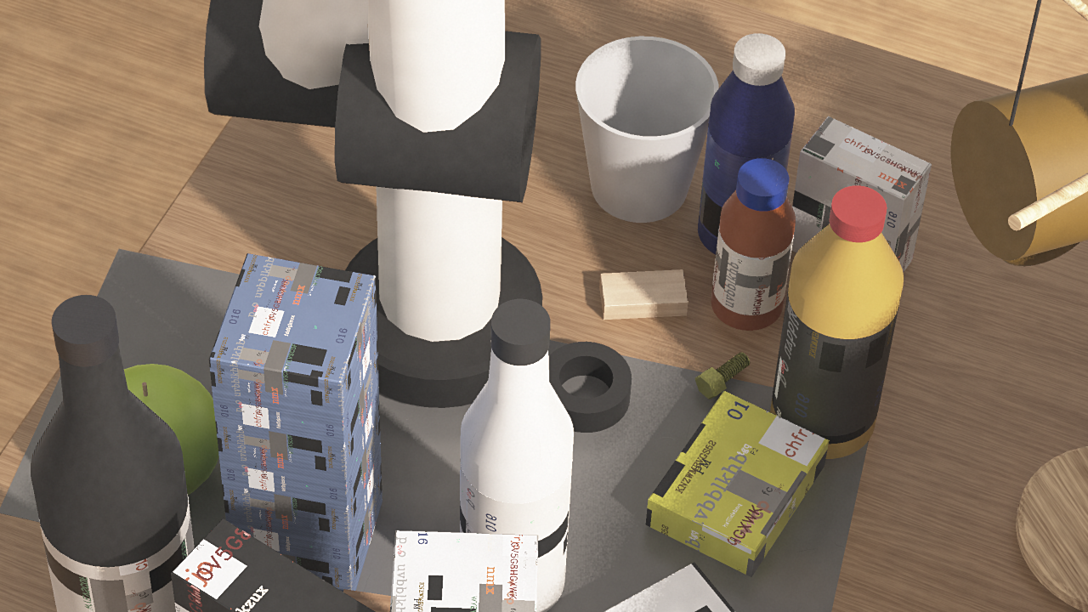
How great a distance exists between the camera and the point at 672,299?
1697 millimetres

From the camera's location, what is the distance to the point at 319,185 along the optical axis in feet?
5.795

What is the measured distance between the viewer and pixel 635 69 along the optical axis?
174.4cm

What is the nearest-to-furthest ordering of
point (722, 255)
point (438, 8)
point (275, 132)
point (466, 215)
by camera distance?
point (438, 8)
point (466, 215)
point (722, 255)
point (275, 132)

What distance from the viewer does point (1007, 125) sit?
1427 millimetres

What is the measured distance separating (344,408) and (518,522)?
12.2cm

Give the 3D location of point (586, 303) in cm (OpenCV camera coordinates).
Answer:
(2.6, -0.1, 171.1)

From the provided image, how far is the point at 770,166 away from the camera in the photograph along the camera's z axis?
1632 mm

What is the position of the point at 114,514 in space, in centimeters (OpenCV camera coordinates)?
(-21.1, 10.3, 137.0)

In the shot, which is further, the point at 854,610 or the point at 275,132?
the point at 275,132

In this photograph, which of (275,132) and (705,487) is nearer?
(705,487)

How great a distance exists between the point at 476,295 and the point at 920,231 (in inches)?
12.18

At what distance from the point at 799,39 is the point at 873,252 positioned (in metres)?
0.367

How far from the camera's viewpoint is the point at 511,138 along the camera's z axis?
149.6cm

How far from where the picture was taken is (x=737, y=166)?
1670mm

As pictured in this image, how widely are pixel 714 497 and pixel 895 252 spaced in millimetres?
210

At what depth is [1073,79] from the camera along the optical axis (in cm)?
146.2
